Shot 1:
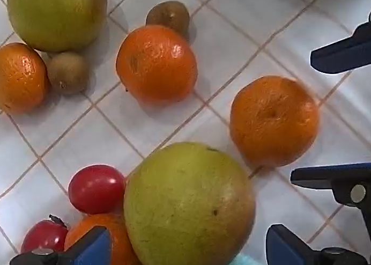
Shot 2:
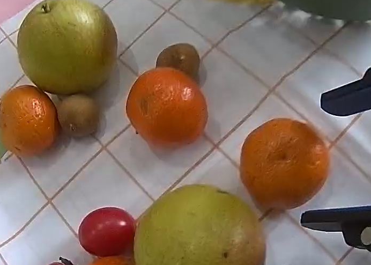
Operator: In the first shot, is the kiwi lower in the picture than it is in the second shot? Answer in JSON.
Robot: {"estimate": "no"}
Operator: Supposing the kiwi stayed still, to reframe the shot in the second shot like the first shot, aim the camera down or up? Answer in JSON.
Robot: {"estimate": "down"}
